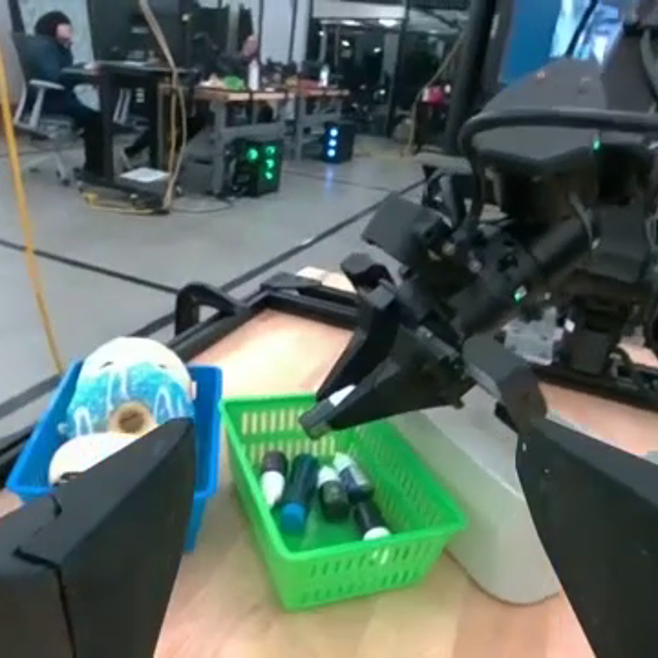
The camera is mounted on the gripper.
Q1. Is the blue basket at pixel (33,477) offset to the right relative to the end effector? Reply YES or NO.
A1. NO.

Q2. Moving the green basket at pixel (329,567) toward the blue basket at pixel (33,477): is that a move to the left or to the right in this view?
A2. left

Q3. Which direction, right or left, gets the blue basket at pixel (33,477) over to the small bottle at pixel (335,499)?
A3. right

